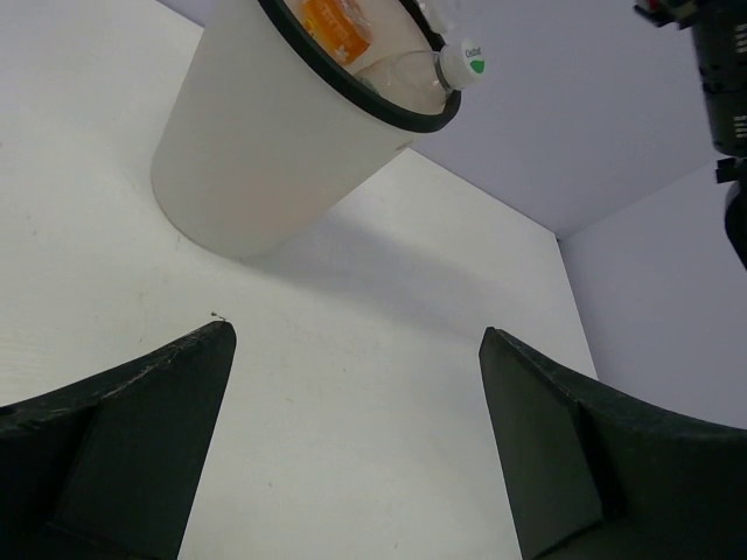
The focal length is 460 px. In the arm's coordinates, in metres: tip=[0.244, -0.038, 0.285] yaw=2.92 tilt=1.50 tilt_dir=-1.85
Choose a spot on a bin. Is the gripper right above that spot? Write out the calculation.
Bin: at (267, 152)
Where the gripper would land: (124, 473)
Error right in the picture: about -0.002 m
Error up in the picture: about 0.194 m
Picture right, in the arm's axes = (cos(yaw), sin(yaw)) = (cos(2.92), sin(2.92)) = (-0.976, 0.220)
Picture up, in the arm's axes = (-sin(yaw), cos(yaw)) = (-0.220, -0.976)
Move = error right * picture right + error up * picture up = -0.002 * (-0.976, 0.220) + 0.194 * (-0.220, -0.976) = (-0.041, -0.190) m
Goal = tip + move = (0.244, -0.038) + (-0.041, -0.190) = (0.203, -0.228) m
Length of the move = sqrt((-0.041)^2 + (-0.190)^2) = 0.194 m
Lined up (within 0.02 m)? 0.194 >= 0.02, so no
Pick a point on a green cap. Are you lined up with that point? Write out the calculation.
Green cap: at (472, 61)
Where the gripper would land: (124, 473)
Error right in the picture: about 0.084 m
Error up in the picture: about 0.240 m
Picture right, in the arm's axes = (cos(yaw), sin(yaw)) = (cos(2.92), sin(2.92)) = (-0.976, 0.220)
Picture up, in the arm's axes = (-sin(yaw), cos(yaw)) = (-0.220, -0.976)
Move = error right * picture right + error up * picture up = 0.084 * (-0.976, 0.220) + 0.240 * (-0.220, -0.976) = (-0.135, -0.216) m
Goal = tip + move = (0.244, -0.038) + (-0.135, -0.216) = (0.109, -0.254) m
Length of the move = sqrt((-0.135)^2 + (-0.216)^2) = 0.255 m
Lined up (within 0.02 m)? 0.255 >= 0.02, so no
